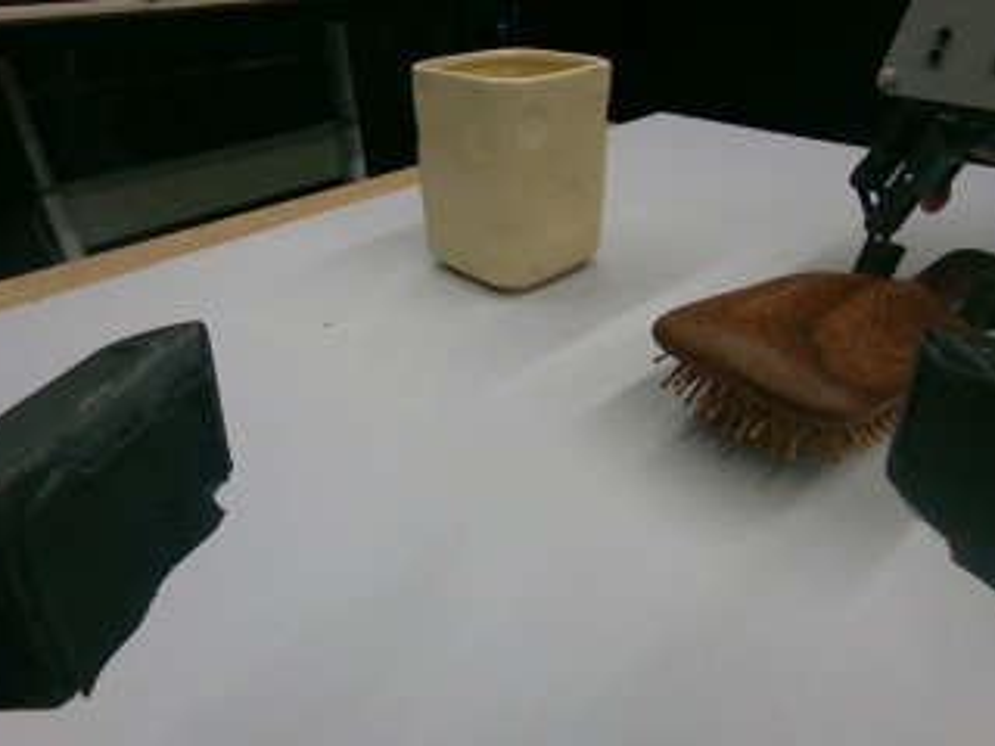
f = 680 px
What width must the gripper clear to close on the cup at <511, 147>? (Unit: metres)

Roughly 0.098 metres.

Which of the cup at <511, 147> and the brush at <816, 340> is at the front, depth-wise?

Looks like the brush.

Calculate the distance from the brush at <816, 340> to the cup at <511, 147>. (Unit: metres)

Straight line: 0.163 metres.

